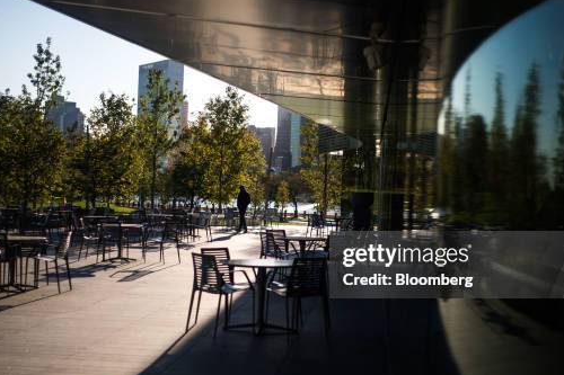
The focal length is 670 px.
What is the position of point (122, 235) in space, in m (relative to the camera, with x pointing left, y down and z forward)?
(3.37, 1.02, 13.97)

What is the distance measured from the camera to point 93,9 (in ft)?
23.9

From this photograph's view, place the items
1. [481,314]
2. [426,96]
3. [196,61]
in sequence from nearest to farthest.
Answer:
[481,314] → [426,96] → [196,61]

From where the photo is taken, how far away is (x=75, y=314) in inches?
313

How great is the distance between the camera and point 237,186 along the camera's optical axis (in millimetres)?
31211

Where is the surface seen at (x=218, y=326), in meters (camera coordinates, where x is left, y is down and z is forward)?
(0.74, 1.60, 7.66)

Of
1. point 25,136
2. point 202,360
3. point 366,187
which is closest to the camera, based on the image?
point 202,360

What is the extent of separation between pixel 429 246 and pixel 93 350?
454 centimetres

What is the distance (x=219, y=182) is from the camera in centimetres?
3046

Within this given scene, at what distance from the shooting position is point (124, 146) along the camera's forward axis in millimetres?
25250

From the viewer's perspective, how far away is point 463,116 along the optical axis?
2.07 metres

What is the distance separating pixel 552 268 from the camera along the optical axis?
1156 mm

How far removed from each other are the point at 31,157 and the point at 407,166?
19703 mm

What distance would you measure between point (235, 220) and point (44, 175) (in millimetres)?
9466

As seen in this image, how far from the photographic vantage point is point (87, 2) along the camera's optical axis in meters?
7.01

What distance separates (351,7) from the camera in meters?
6.00

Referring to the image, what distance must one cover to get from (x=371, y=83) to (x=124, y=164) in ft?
58.4

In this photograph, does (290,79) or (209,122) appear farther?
(209,122)

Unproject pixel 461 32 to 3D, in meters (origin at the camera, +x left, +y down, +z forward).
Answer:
(-0.58, -0.50, 2.15)

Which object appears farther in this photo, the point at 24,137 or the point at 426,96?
the point at 24,137

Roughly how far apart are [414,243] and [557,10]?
1.74 m

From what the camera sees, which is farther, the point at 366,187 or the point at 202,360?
the point at 366,187

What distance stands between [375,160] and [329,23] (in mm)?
5154
